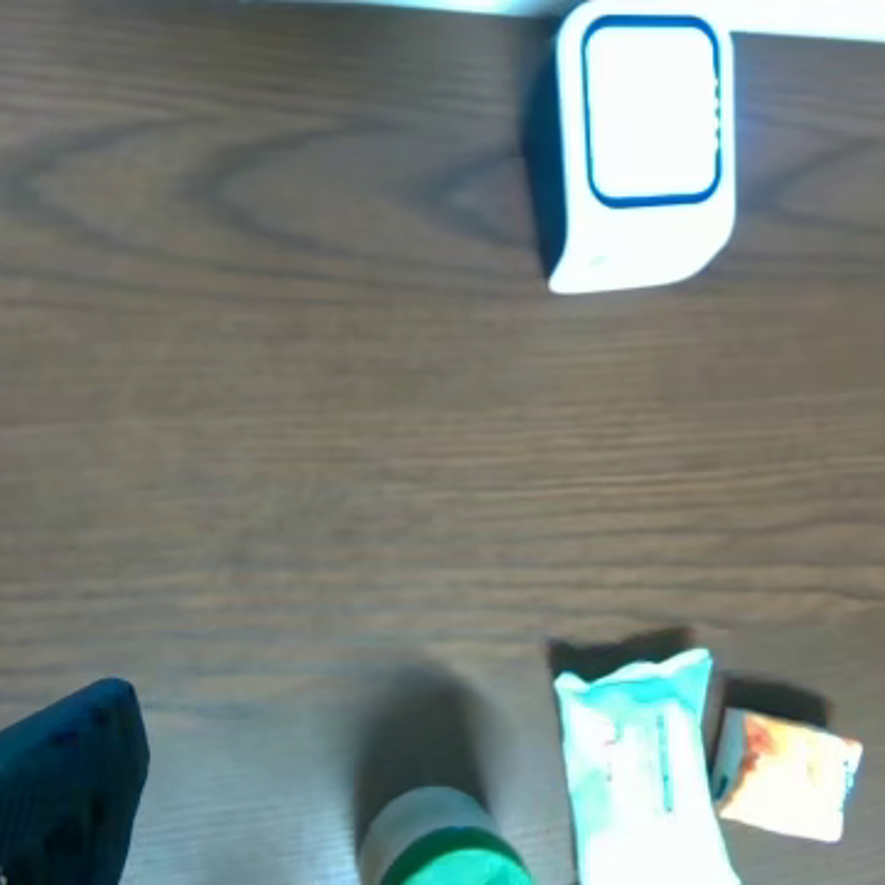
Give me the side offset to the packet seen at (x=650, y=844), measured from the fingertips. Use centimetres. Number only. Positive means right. 6.5
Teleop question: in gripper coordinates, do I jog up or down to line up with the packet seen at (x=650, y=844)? down
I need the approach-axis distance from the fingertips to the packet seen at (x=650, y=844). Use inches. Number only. 7.4
